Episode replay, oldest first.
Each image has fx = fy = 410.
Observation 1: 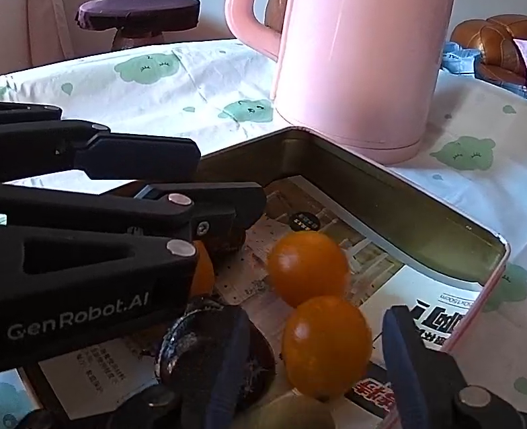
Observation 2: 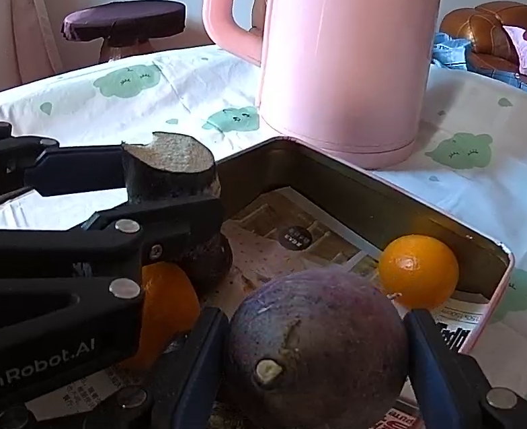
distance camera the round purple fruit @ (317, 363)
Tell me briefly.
Around 3 inches.
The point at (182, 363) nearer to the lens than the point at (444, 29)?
Yes.
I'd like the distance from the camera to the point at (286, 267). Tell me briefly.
9 inches from the camera.
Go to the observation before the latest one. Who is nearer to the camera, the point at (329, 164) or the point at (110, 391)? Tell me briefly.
the point at (110, 391)
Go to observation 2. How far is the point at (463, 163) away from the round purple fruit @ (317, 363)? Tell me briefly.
Looks like 11 inches.
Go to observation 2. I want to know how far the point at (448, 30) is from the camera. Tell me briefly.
About 85 inches from the camera.
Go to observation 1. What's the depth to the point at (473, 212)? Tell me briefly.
Around 11 inches.
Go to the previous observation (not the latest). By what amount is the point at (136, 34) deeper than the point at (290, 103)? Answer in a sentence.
That's about 54 inches.
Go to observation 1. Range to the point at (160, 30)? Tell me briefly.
Somewhere near 68 inches.
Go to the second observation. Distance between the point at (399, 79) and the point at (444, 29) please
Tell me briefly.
95 inches
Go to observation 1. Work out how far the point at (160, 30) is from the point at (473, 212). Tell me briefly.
About 71 inches apart.
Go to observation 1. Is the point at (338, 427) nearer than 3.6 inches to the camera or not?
No.
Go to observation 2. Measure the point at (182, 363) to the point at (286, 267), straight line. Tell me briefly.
Around 5 inches.
